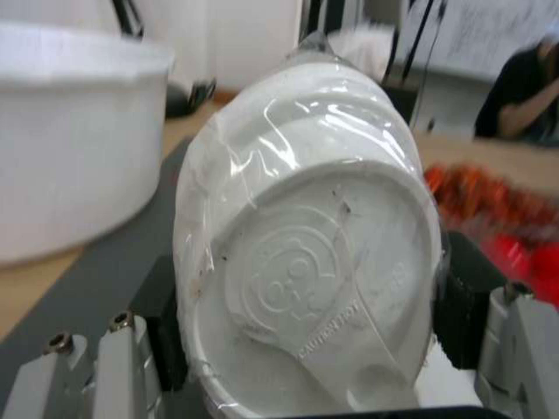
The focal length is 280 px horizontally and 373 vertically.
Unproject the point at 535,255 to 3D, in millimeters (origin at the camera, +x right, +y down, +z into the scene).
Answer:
(184, 22, 200)

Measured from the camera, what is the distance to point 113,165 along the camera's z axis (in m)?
0.19

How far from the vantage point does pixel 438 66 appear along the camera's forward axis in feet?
7.55

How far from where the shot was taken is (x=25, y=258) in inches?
6.84

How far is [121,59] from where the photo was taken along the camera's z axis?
294 mm

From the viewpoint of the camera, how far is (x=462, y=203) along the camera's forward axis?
0.26 m

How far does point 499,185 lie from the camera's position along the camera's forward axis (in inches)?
10.94

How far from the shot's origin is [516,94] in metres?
1.57

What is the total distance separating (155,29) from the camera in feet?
1.85

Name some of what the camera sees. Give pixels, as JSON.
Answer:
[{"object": "white lid", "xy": [315, 274]}]

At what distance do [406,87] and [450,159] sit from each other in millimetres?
126

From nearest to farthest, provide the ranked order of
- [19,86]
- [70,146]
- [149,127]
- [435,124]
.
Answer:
1. [19,86]
2. [70,146]
3. [149,127]
4. [435,124]

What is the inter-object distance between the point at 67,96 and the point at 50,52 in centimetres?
20.0

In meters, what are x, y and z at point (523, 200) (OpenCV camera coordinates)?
(0.232, -0.009, 0.266)

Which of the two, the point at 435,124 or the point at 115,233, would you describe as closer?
the point at 115,233

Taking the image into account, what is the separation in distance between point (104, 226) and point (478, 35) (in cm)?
286.1

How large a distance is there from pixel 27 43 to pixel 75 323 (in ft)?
0.83

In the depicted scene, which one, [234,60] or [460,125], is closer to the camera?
[234,60]
